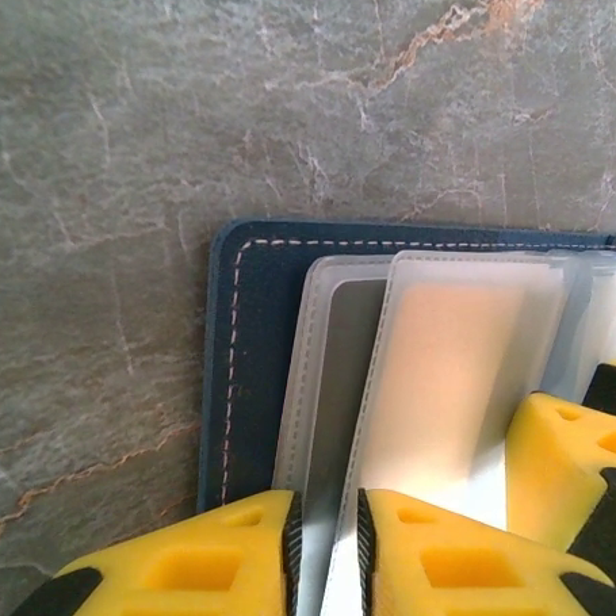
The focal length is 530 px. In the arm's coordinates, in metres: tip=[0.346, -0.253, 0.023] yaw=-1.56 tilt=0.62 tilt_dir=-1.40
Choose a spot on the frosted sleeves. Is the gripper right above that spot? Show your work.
Frosted sleeves: at (463, 343)
Spot straight below the gripper: (320, 505)
Offset right in the image: about 0.033 m
Offset up in the image: about 0.023 m
Image right, in the arm's axes = (cos(yaw), sin(yaw)) = (cos(-1.56), sin(-1.56)) = (0.011, -1.000)
Image up, in the arm's axes = (-sin(yaw), cos(yaw)) = (1.000, 0.011)
Move = offset right * image right + offset up * image up = 0.033 * (0.011, -1.000) + 0.023 * (1.000, 0.011) = (0.023, -0.033) m
New position = tip + move = (0.346, -0.253) + (0.023, -0.033) = (0.369, -0.286) m
Length of the move = sqrt(0.023^2 + (-0.033)^2) = 0.040 m
Lined up (within 0.02 m)? 0.040 >= 0.02, so no
